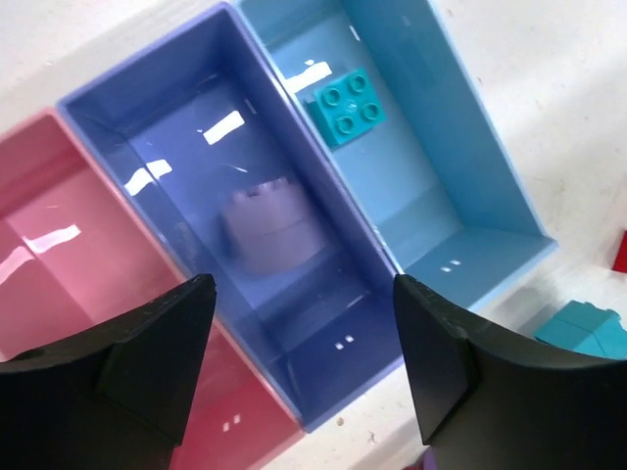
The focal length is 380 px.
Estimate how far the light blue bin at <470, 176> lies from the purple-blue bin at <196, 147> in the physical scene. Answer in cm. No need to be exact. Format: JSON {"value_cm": 15}
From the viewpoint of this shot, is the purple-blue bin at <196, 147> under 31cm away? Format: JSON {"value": true}
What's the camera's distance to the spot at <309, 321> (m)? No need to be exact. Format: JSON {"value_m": 0.24}
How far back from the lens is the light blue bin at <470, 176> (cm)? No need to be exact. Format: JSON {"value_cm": 21}
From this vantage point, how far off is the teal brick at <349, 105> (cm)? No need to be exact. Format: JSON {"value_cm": 20}
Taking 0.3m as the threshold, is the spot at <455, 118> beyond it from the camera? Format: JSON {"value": false}
